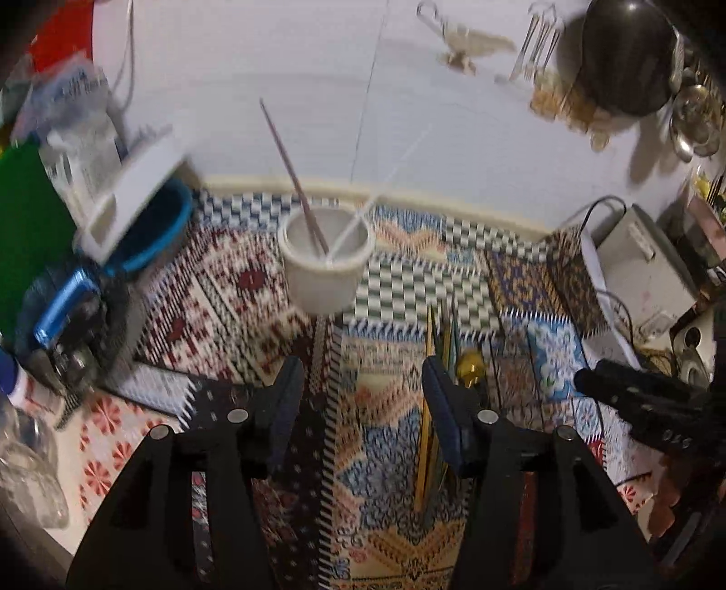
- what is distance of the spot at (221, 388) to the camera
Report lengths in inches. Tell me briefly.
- Roughly 9.3 in from the viewpoint.
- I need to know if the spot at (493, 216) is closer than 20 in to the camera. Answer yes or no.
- Yes.
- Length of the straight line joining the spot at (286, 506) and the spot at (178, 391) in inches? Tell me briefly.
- About 6.0 in apart.
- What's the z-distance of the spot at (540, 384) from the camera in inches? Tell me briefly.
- Around 11.8 in.
